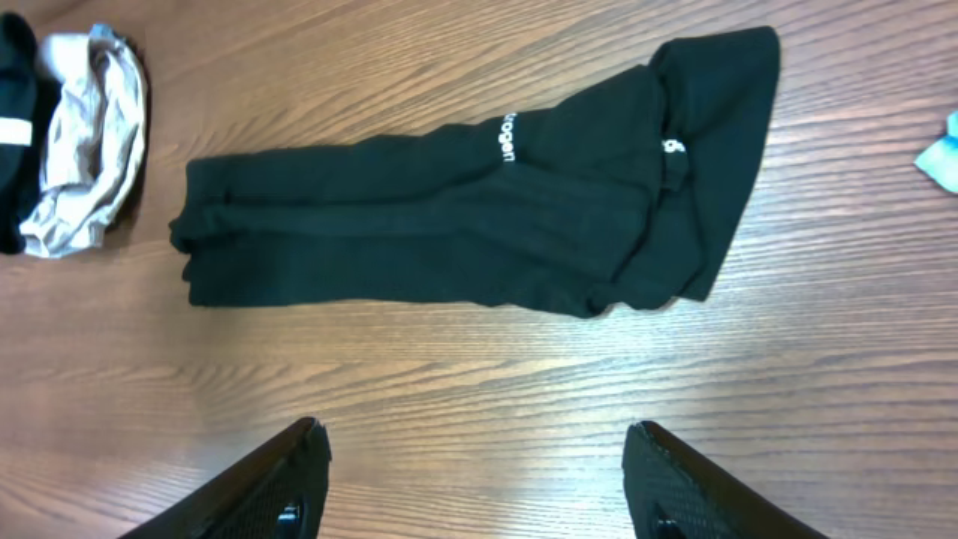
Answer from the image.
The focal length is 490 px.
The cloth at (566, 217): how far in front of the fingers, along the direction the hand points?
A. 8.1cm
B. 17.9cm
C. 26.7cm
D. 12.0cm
C
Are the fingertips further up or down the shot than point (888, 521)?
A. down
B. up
B
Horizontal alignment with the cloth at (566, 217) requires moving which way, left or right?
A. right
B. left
A
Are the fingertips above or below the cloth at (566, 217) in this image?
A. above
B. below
B
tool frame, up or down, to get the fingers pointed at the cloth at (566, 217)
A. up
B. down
B
